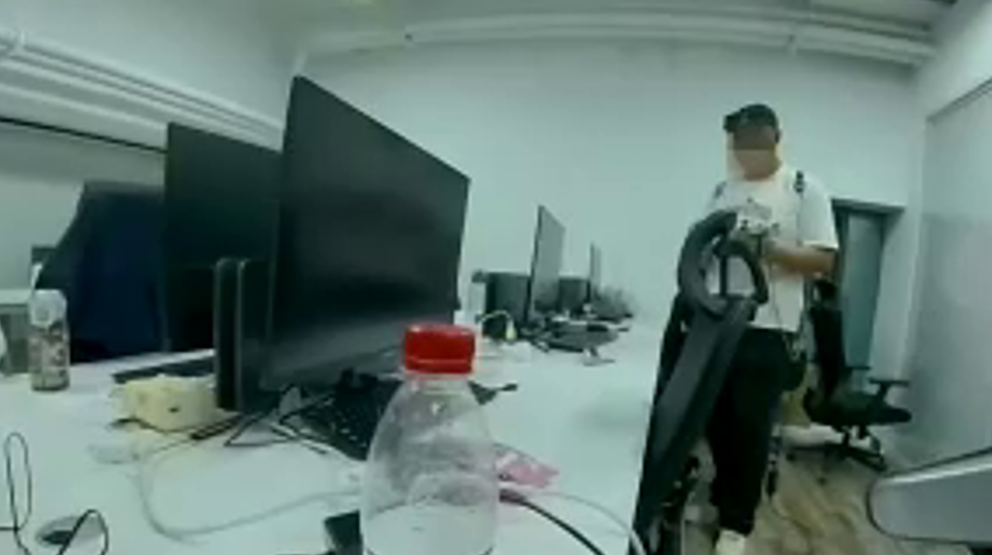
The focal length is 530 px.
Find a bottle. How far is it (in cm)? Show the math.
Location: (431, 483)
Edges: (365, 479), (497, 479)
Size in the image = 497 - 365 = 132 px
True size ≈ 6.0 cm
Distance = focal length * true size / size in the image = 530 * 6.0 / 132 = 24.1 cm
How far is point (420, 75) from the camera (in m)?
3.777
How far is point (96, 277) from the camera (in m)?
1.042
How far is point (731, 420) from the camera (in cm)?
185.3
